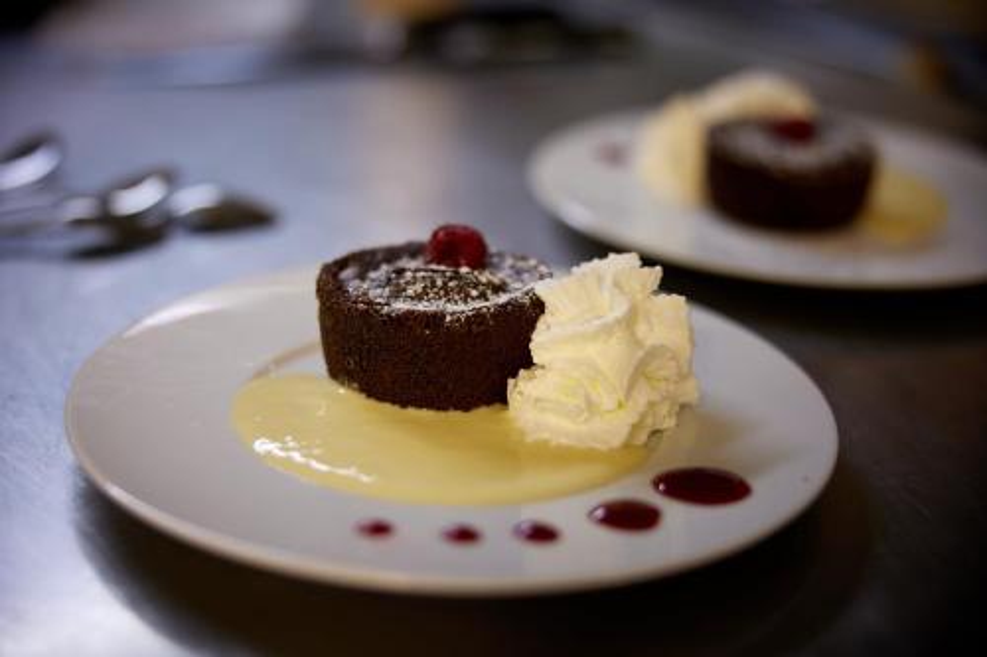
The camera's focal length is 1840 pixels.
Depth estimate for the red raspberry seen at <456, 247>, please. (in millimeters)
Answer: About 633 mm.
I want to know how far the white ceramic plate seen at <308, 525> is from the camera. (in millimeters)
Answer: About 520 mm.
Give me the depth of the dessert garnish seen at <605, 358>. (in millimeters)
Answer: About 582 mm.
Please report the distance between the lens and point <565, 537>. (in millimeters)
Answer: About 523 mm.
